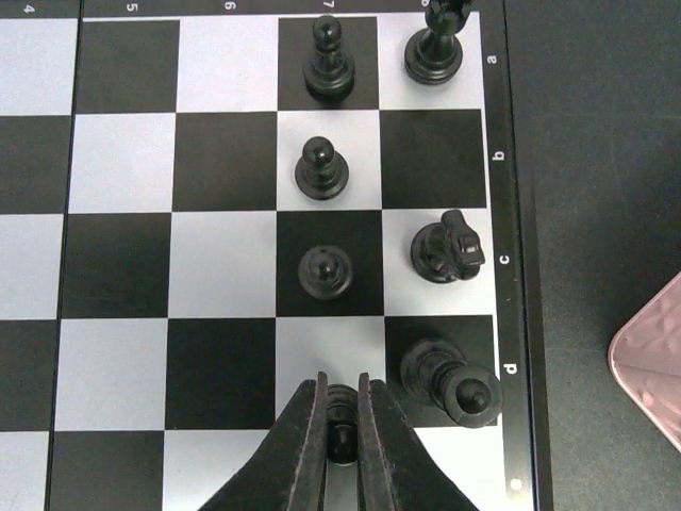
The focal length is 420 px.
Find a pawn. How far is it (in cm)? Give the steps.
Position in the image: (322, 172)
Opposite edges: (299, 187), (339, 153)
Apparent size = sqrt((339 - 299)^2 + (187 - 153)^2) = 52 px
True size: about 1.5 cm
Distance = focal length * true size / apparent size = 420 * 1.5 / 52 = 12.1 cm
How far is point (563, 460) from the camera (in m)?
0.131
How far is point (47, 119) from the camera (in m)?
0.129
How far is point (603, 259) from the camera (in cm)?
13.8
